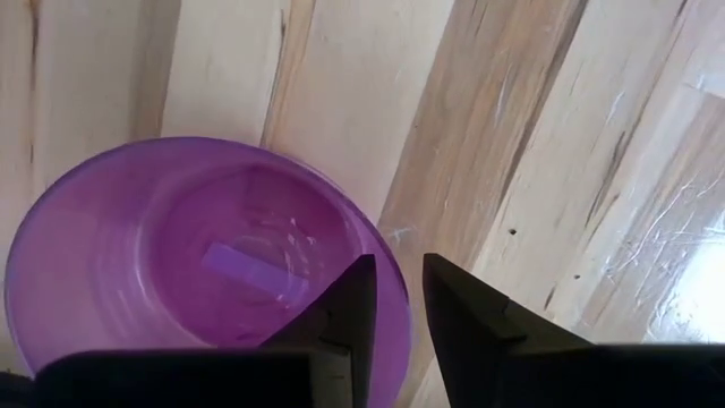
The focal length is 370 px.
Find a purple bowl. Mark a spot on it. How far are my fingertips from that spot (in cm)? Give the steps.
Where the fingertips would meet: pixel (401, 268), depth ≈ 10.9 cm
Purple bowl: pixel (175, 210), depth ≈ 14.2 cm
Forward = object depth - fingertip depth = 14.2 - 10.9 = 3.3 cm
Right of the fingertips ≈ -8.5 cm
Down from the fingertips ≈ -1.7 cm
Distance = √(forward² + right² + down²) = √(3.3² + (-8.5)² + (-1.7)²) = 9.3 cm
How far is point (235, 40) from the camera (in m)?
0.130
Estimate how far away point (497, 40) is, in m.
0.130
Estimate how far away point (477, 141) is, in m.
0.140
